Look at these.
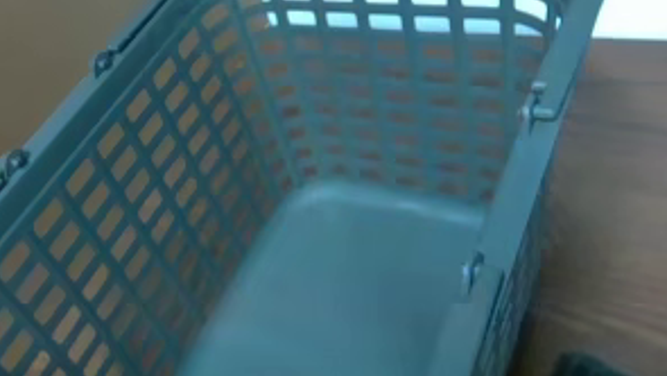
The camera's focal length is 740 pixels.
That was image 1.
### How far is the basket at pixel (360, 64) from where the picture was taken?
Around 59.6 cm.

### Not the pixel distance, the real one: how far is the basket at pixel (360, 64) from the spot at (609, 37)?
Around 34.3 cm.

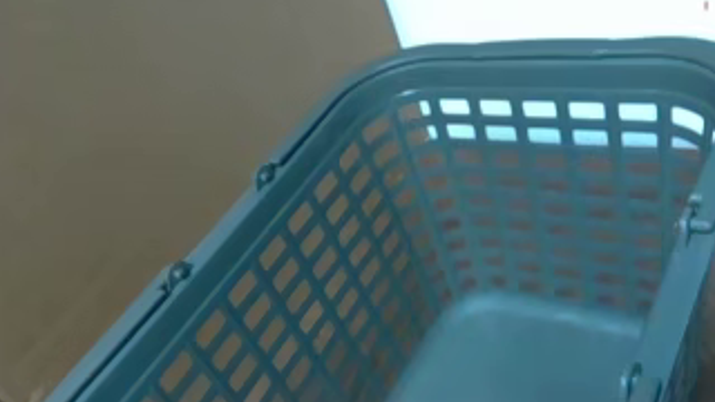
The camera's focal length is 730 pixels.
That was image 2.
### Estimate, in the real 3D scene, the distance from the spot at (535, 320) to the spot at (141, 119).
Around 38.9 cm.

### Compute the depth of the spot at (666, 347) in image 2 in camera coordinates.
Around 30.3 cm.

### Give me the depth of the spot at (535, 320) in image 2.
Around 66.6 cm.

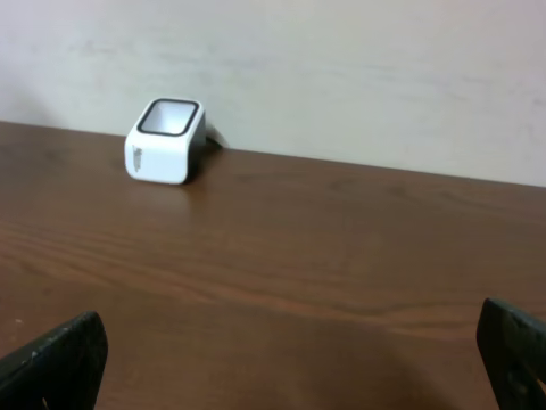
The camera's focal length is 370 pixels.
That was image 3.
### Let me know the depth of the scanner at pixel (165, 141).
Around 47.6 cm.

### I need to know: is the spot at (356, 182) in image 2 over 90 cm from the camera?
No.

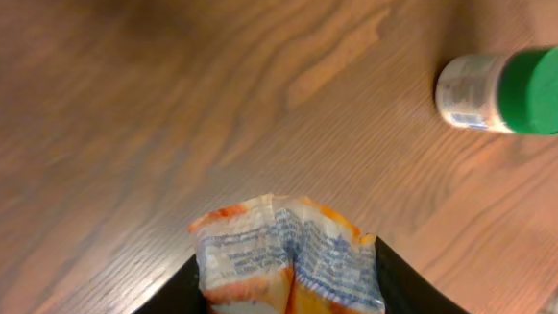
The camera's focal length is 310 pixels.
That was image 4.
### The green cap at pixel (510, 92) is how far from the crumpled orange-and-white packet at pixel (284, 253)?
Around 23.2 cm.

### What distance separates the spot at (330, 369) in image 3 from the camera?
Around 27.0 cm.

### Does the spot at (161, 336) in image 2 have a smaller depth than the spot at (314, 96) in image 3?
Yes.

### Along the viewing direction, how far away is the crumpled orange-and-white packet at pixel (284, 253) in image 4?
Around 7.3 cm.

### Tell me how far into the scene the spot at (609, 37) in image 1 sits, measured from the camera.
Around 81.4 cm.

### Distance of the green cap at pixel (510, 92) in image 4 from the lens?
Around 21.9 cm.

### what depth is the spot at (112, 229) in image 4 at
Around 21.3 cm.

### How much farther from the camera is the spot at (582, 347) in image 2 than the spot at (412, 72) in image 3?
12.5 cm.

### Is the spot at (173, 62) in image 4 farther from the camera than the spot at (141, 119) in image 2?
No.

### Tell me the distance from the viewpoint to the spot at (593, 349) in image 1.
Around 58.5 cm.

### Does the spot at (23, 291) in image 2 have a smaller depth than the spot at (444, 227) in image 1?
Yes.

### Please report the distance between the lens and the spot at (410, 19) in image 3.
Around 47.5 cm.

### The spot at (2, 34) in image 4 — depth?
Around 17.4 cm.

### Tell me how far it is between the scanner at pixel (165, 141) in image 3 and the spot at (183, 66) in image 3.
Around 15.8 cm.

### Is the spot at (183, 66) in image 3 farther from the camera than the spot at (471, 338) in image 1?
Yes.

